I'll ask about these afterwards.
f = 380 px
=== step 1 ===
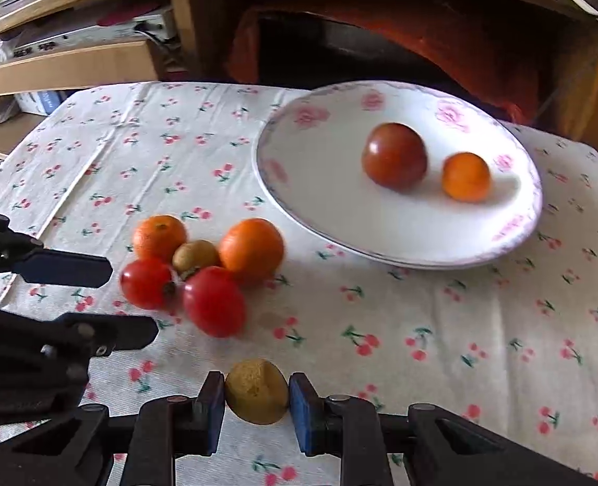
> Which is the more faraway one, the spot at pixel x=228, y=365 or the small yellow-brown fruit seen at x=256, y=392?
the spot at pixel x=228, y=365
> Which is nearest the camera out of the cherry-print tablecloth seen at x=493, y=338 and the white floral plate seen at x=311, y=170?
the cherry-print tablecloth
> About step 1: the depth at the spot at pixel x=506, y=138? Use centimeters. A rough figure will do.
24 cm
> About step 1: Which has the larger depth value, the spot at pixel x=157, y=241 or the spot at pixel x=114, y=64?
the spot at pixel x=114, y=64
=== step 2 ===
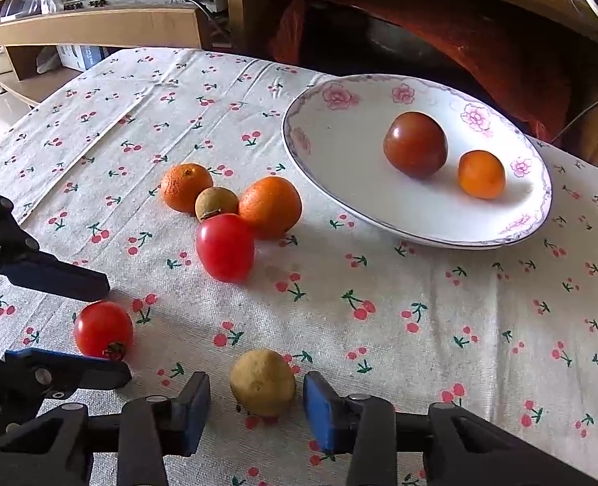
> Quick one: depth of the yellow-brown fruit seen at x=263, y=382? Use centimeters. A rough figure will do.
13 cm
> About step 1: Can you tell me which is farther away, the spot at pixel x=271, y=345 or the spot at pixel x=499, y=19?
the spot at pixel x=499, y=19
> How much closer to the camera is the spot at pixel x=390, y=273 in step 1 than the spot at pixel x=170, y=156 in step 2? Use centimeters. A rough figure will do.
5 cm
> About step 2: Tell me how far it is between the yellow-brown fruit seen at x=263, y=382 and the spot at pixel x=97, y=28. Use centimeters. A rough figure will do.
52 cm
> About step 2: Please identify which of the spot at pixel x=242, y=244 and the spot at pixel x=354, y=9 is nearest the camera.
the spot at pixel x=242, y=244
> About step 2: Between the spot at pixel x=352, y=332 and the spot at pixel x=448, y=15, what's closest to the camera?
the spot at pixel x=352, y=332
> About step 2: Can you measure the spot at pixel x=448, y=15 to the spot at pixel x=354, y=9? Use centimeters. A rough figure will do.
11 cm
